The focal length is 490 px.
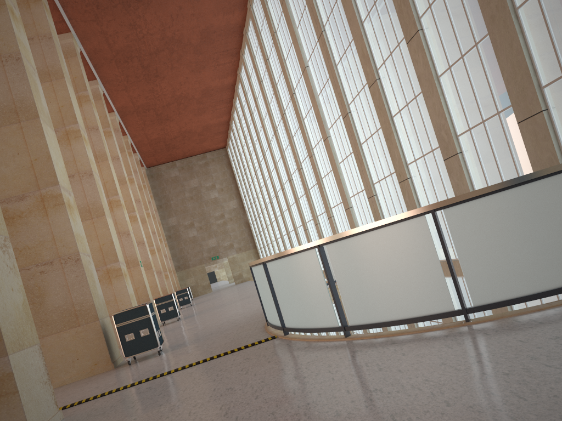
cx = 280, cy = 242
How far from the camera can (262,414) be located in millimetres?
5602

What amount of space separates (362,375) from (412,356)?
716mm

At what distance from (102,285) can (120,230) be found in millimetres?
7234

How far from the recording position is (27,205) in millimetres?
14044

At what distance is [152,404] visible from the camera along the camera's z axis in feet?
25.9

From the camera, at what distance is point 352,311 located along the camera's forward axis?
8.16m

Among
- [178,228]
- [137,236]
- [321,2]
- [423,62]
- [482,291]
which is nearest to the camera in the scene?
[482,291]

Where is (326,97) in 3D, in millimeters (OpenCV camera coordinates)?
(2062, -6534, 21857)

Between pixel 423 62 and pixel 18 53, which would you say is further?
pixel 18 53

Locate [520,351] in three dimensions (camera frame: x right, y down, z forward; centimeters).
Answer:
(250, 114, 508)

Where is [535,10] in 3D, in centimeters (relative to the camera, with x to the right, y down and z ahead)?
(491, -449, 937)

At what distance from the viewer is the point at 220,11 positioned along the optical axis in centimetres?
3008

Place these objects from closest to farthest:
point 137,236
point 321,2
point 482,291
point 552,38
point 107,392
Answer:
point 482,291 → point 552,38 → point 107,392 → point 321,2 → point 137,236

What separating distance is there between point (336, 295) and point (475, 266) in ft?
8.07

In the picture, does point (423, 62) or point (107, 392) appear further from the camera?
point (423, 62)

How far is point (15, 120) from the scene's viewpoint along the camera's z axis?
558 inches

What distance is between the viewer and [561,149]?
9703mm

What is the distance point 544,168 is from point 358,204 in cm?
1196

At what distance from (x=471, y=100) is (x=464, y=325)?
7.35 m

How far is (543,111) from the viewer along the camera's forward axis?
383 inches

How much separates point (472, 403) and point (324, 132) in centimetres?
2008

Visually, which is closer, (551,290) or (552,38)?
(551,290)

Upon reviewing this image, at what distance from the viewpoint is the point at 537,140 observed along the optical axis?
1011 cm
